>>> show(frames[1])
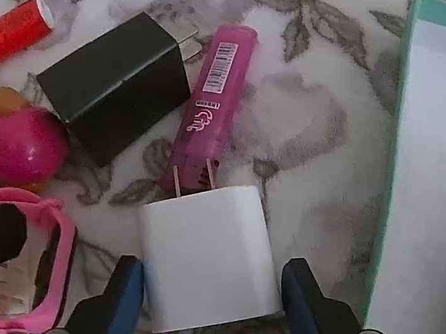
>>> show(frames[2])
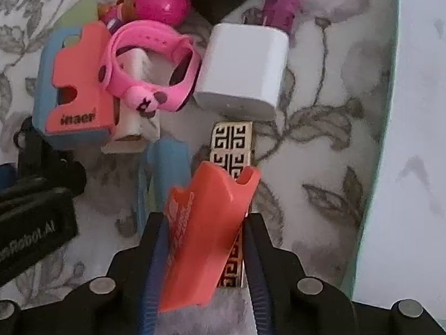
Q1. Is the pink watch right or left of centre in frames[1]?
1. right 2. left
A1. 2

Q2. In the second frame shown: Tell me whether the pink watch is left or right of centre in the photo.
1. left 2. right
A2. 1

